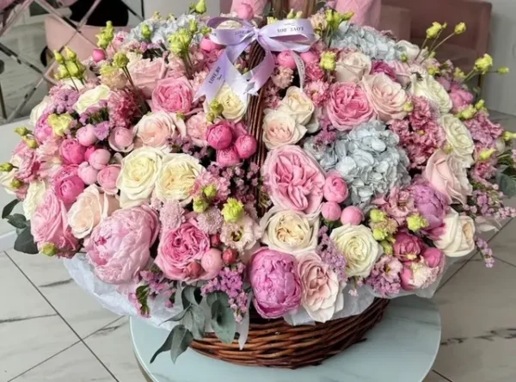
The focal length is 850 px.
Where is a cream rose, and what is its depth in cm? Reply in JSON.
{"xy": [319, 288], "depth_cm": 107.9}
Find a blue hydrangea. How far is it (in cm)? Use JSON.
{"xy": [366, 42], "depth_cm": 131.0}
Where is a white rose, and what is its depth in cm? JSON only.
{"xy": [138, 175], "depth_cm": 109.5}
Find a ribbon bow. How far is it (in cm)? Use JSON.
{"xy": [242, 40], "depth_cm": 118.5}
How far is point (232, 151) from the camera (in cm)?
109.9
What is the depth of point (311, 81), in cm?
118.4
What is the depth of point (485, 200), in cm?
115.7
